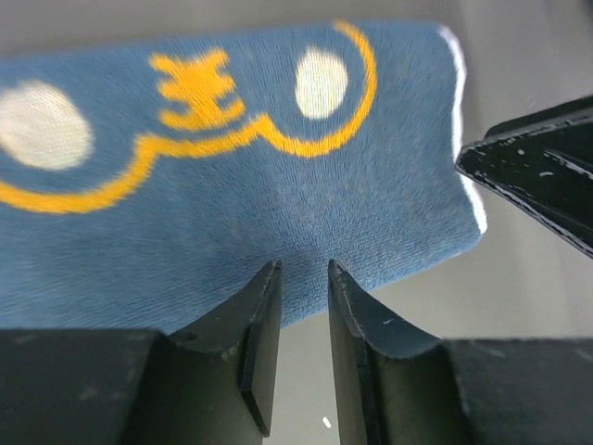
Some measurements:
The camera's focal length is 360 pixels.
Prompt: how far left or right do the fingers have to go to be in line with the royal blue cloth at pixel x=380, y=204
No need to be exact.
Response: Right 4 cm.

Prompt: How far is it, along the gripper's heading, from the fingertips to the royal blue cloth? No need to be exact.
Response: Roughly 4 cm.

